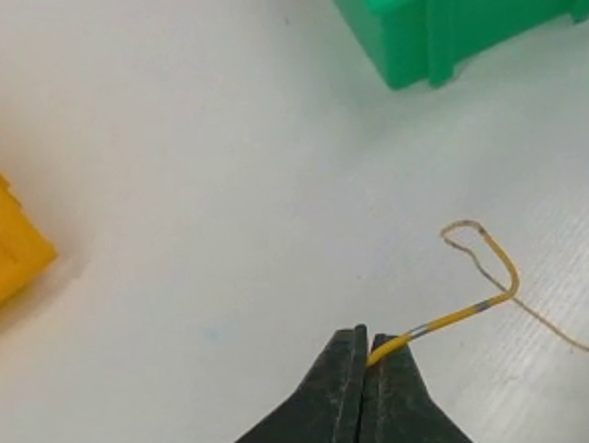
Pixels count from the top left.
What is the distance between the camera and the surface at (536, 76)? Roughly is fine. 41 centimeters
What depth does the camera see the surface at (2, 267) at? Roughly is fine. 37 centimeters
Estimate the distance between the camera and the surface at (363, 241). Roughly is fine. 38 centimeters
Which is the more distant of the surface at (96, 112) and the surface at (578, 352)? the surface at (96, 112)
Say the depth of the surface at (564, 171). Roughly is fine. 38 centimeters
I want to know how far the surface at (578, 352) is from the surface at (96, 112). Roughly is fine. 29 centimeters
